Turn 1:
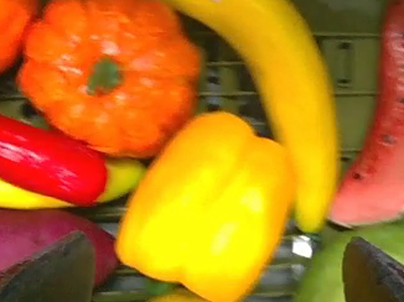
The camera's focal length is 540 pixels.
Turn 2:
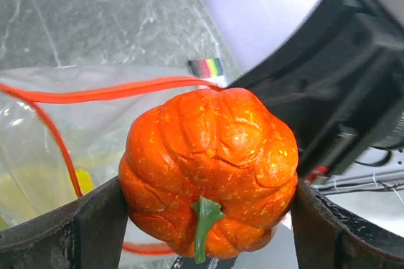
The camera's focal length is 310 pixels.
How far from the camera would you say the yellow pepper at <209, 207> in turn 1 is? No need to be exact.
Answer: About 0.23 meters.
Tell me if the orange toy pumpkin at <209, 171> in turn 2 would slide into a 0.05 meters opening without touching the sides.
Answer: no
